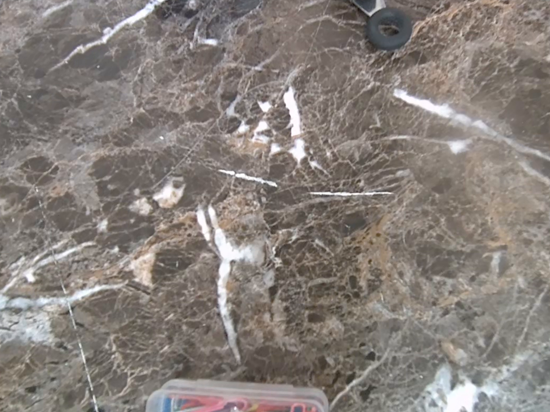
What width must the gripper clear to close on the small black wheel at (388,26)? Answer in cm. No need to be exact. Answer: 2 centimetres.
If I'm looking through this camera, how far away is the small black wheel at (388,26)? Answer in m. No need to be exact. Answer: 0.19 metres.
